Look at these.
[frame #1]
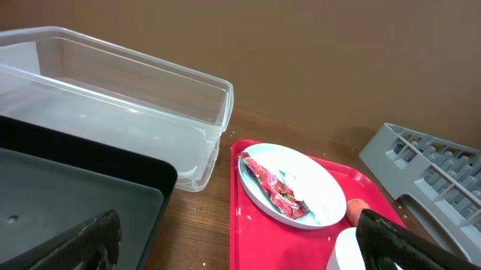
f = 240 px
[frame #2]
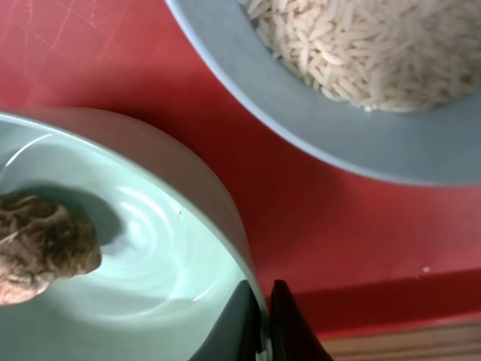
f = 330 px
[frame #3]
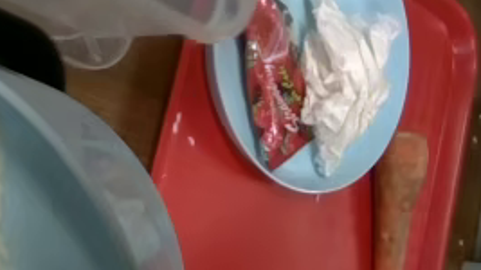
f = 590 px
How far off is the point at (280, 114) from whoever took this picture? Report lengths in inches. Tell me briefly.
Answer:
14.5 inches, roughly.
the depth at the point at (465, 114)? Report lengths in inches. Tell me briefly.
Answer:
Roughly 20.4 inches from the viewpoint.
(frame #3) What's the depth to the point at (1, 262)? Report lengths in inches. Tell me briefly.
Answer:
Depth: 4.5 inches.
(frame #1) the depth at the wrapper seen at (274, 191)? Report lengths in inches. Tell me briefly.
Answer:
Roughly 14.1 inches.
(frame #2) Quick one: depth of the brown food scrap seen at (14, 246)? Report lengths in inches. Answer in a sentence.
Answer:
It's 3.5 inches away.
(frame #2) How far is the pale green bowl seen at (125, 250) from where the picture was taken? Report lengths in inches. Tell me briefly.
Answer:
Roughly 4.7 inches.
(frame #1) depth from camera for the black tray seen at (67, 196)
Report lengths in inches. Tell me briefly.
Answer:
Roughly 10.4 inches.
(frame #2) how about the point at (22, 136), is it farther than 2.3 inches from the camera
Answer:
yes
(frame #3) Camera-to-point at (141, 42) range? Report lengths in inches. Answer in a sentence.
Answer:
It's about 12.6 inches away.
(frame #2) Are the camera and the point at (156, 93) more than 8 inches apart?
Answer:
no
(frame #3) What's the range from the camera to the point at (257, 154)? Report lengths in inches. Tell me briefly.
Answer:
Roughly 14.5 inches from the viewpoint.
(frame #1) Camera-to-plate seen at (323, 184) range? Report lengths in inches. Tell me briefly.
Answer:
17.0 inches, roughly.
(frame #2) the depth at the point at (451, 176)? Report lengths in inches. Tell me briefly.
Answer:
2.6 inches from the camera.
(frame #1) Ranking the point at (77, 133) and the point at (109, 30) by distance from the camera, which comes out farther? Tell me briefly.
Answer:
Looks like the point at (109, 30).
